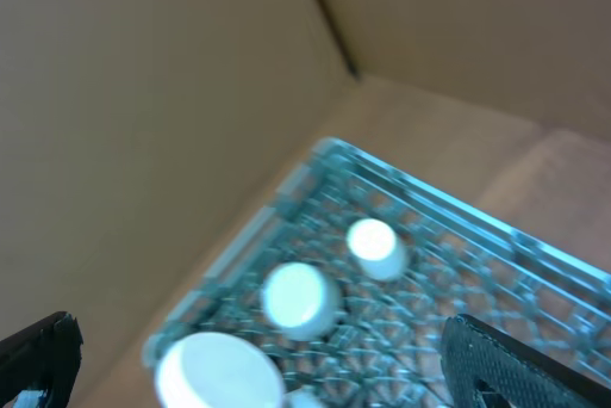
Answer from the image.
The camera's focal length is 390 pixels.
narrower than 100 millimeters, the white cup @ [375, 245]? (yes/no)
Answer: Yes.
please estimate depth for the white cup @ [375, 245]
Measure in millimeters.
Answer: 521 millimeters.
